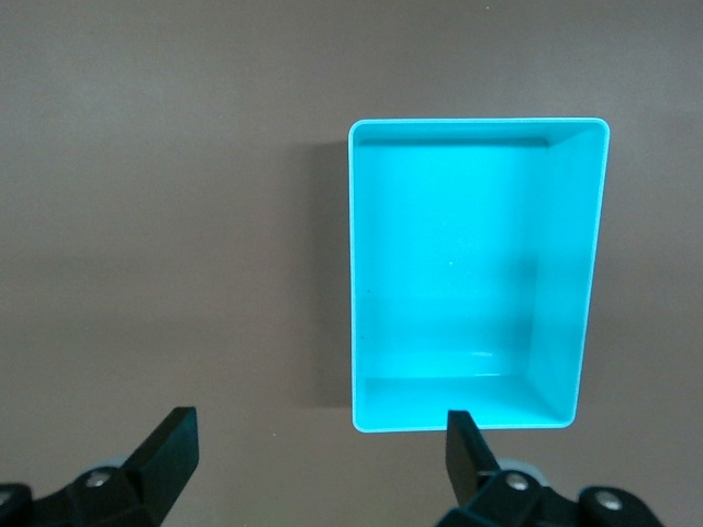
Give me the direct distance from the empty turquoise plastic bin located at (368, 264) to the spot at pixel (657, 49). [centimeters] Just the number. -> 39.5
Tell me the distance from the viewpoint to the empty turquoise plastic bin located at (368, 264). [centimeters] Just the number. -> 50.9
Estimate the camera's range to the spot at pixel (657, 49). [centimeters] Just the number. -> 46.1
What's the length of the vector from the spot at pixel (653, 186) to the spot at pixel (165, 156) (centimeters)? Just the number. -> 56.5
